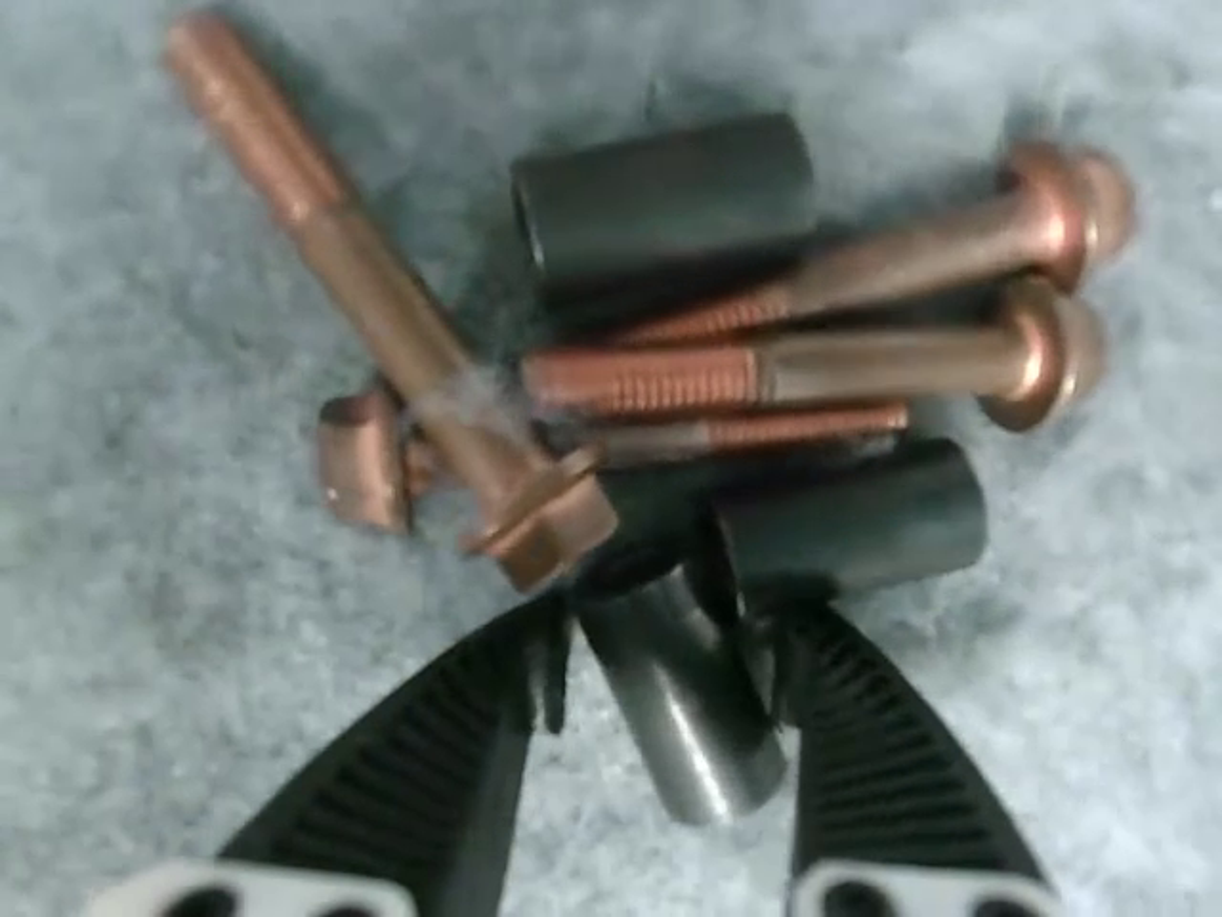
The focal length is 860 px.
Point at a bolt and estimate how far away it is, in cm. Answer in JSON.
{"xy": [1033, 362], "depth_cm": 10.5}
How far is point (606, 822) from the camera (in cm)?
11.8
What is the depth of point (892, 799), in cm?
8.7
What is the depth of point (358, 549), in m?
0.108
